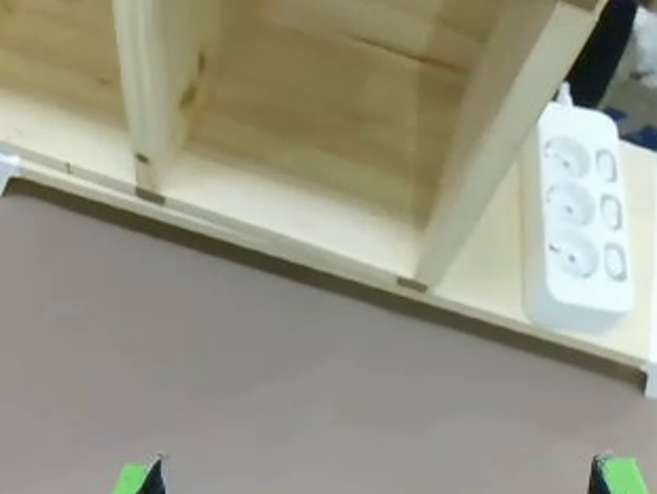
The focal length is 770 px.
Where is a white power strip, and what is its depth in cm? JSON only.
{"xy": [577, 251], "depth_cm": 51.8}
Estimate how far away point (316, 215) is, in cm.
51.6
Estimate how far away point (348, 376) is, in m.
0.54
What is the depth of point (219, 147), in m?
0.53
